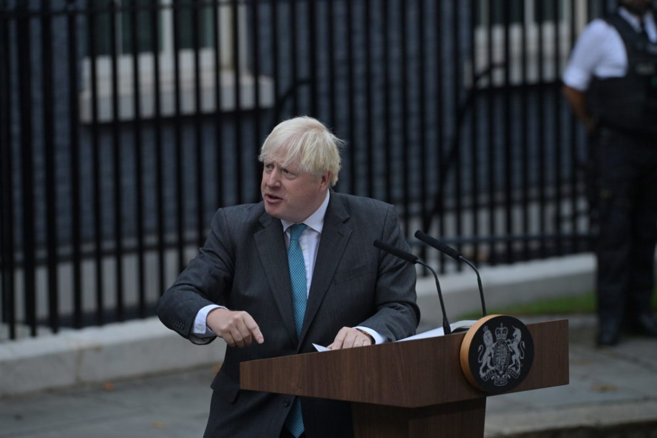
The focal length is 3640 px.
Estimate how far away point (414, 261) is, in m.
8.92
